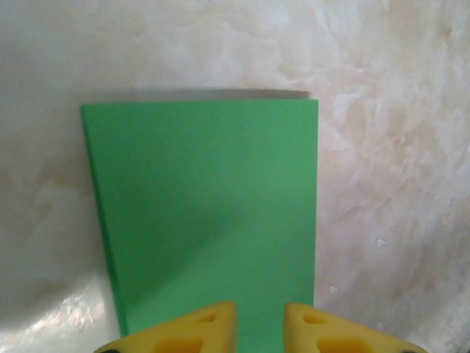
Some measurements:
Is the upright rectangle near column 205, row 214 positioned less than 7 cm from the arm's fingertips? yes
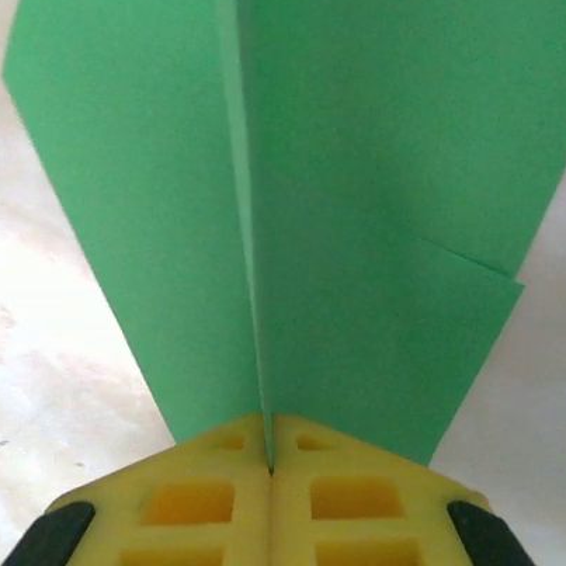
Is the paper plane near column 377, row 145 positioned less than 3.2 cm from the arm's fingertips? no
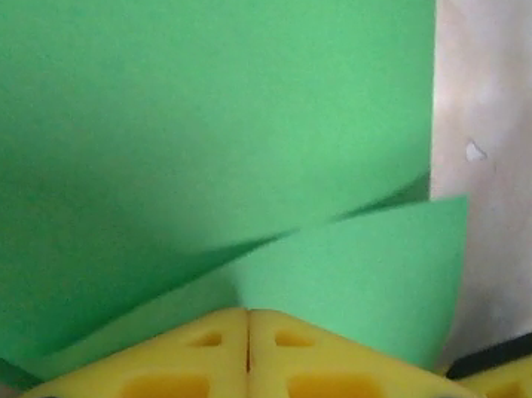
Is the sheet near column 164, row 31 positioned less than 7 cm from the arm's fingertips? yes
